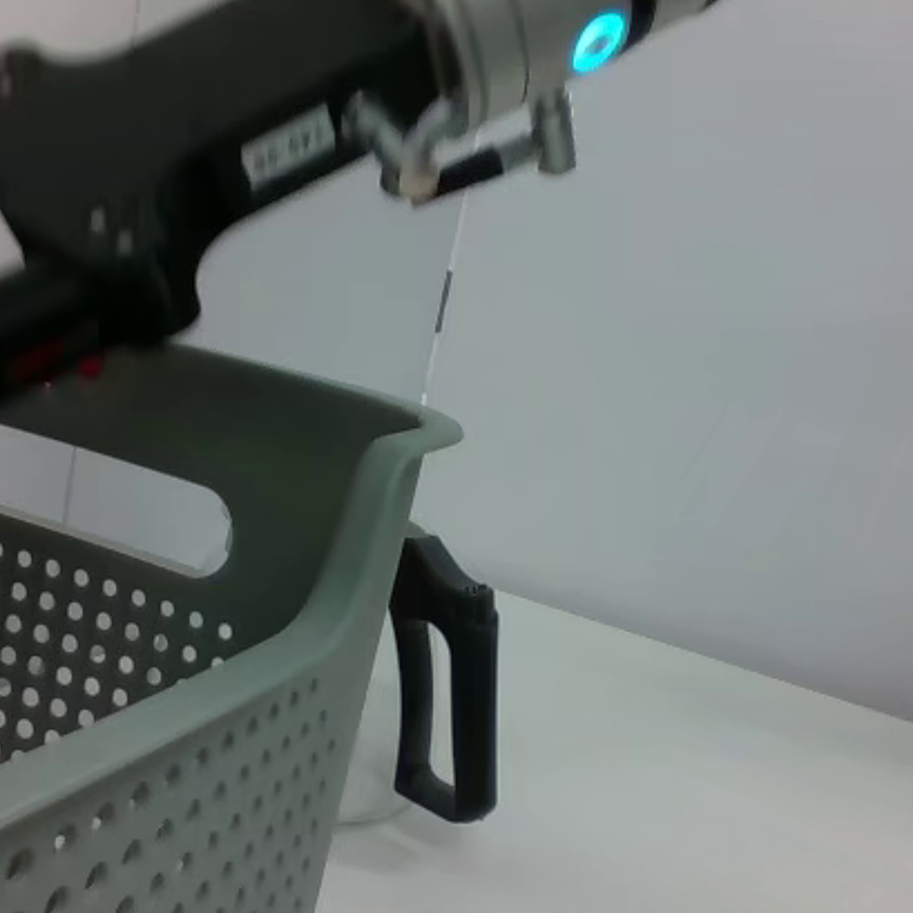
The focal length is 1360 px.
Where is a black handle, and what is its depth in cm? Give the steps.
Location: (436, 597)
Edges: (444, 545), (444, 818)
Span in the image = 818 - 545 = 273 px
Real span ≈ 10.6 cm
Depth = focal length · real span / span in the image = 1360 · 10.6 / 273 = 52.8 cm
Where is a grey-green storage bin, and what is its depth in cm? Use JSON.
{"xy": [103, 876], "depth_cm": 21.6}
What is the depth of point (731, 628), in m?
0.897
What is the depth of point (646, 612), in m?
0.918
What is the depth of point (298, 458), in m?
0.359
